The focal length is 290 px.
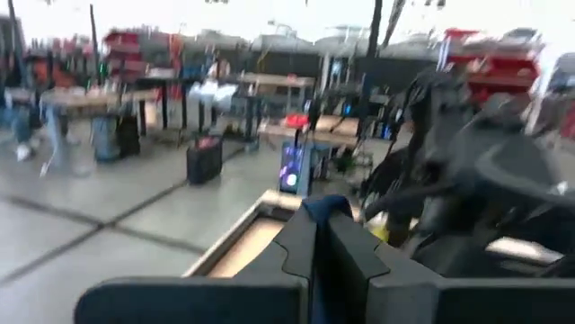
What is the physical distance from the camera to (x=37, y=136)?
332.9 centimetres

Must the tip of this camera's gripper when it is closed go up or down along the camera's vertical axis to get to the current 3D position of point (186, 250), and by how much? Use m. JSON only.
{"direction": "down", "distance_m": 0.555}

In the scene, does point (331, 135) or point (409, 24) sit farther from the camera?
point (409, 24)

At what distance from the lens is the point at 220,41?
14.008 ft

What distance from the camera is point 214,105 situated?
13.133ft

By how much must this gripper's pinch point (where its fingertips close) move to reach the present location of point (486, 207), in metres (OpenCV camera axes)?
(0.133, 0.012, 0.101)

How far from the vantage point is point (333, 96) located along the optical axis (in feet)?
10.770

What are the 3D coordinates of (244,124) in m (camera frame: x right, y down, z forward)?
(-0.655, -0.584, 4.277)

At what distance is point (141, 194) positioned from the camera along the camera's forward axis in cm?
267.4

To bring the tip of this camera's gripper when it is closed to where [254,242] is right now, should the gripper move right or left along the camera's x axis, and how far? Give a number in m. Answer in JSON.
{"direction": "left", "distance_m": 0.094}

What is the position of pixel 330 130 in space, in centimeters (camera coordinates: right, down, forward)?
(31.2, -26.4, 223.8)

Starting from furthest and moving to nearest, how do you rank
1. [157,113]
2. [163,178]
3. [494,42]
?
[157,113], [494,42], [163,178]

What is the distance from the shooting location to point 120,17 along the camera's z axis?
4.024m

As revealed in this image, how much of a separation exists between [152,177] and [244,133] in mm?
1524

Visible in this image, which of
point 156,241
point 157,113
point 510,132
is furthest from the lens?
point 157,113

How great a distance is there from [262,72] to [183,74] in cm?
114.1

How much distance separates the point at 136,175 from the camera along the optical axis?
3104 mm

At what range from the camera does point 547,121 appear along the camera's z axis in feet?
12.456

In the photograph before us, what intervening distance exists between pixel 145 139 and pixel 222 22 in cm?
211.3

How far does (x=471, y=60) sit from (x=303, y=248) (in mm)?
4652

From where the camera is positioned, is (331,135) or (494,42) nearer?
(331,135)

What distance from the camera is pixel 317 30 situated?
4.288 metres

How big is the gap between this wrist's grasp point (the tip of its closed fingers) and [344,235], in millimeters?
33

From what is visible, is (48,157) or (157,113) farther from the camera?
(157,113)

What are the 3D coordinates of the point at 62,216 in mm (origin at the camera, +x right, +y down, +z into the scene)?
(-1760, 402, 2232)

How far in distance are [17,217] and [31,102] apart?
1663mm

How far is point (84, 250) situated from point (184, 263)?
67.0 centimetres
